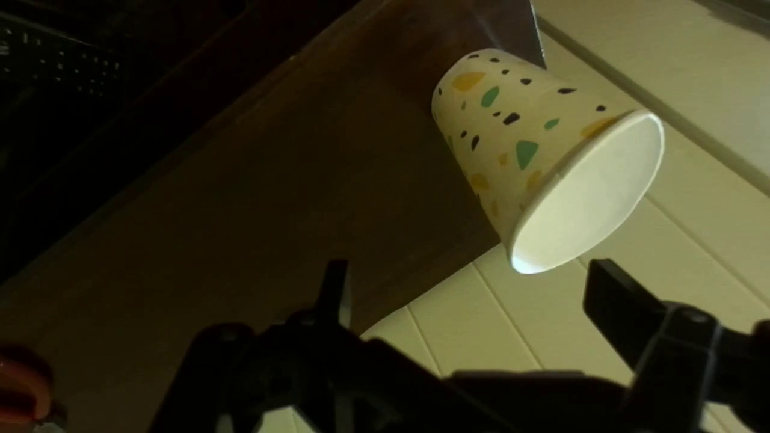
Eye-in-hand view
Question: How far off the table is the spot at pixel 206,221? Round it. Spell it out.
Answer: Zero centimetres

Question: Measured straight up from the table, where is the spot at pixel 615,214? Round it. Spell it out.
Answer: Ten centimetres

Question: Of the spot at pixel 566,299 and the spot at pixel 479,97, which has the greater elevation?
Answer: The spot at pixel 566,299

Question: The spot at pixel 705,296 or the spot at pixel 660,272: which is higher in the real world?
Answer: The spot at pixel 705,296

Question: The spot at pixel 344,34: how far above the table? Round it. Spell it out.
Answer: Zero centimetres

